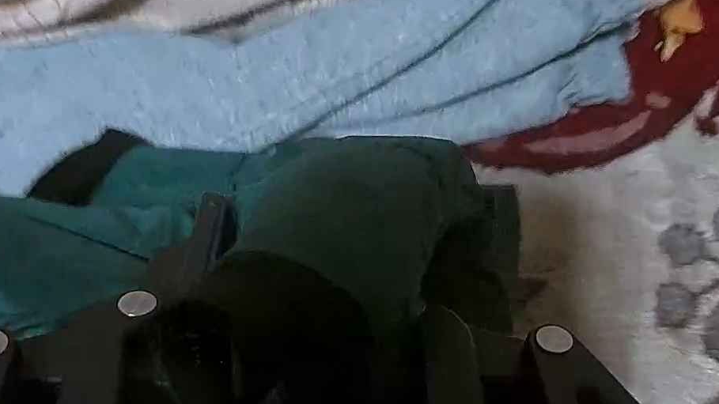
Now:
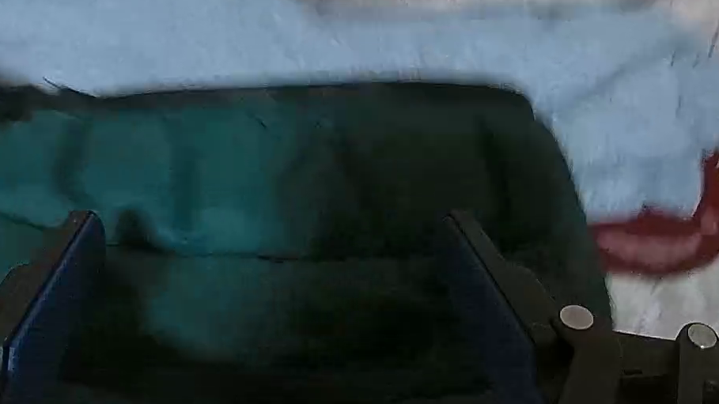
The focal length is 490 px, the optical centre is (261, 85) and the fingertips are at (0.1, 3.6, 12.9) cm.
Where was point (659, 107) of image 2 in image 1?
[544, 6]
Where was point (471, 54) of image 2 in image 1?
[355, 27]
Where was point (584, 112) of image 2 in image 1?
[470, 38]
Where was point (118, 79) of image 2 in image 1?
[78, 138]
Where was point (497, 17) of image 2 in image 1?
out of view
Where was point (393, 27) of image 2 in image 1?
[286, 28]
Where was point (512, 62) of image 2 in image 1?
[393, 22]
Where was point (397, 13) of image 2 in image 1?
[289, 16]
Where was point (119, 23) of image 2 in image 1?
[72, 95]
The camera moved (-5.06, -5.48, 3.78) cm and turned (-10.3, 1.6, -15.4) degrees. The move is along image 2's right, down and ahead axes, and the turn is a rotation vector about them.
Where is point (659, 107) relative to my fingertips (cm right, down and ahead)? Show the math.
Match in image 1: (544, 6)
Lens distortion: significant, but it mostly cancels in the depth
With the camera's turn undone = (544, 6) rotated by (10.3, -1.6, 15.4) degrees = (557, -6)
Shift in y = -6 − 107 = -113 px
Pixels from centre = -6 − 85 = -91 px
Depth = (focal length × move down − pixels from centre × move ahead) / shift = (490 × (-5.48) − (-91) × 3.78) / (-113) = (-2685.2 − (-343.98)) / (-113) = -2341.22 / (-113) = 20.7 cm
Right of the camera ≈ 22.3 cm
Down from the camera ≈ 1.3 cm
Offset = (right, down, depth) − fingertips = (22.3, 1.3, 20.7) − (0.1, 3.6, 12.9) = (22.2, -2.3, 7.8) cm
Would closing now pinch that exact spot? no
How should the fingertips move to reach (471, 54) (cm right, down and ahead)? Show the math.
Match in image 1: (355, 27)
Lens distortion: too large to triangulate
Depth ≈ 25.5 cm
Right of the camera ≈ 11.7 cm
Down from the camera ≈ -1.8 cm
Offset = (right, down, depth) − fingertips = (11.7, -1.8, 25.5) − (0.1, 3.6, 12.9) = (11.6, -5.4, 12.6) cm
Would closing now pinch that exact spot? no
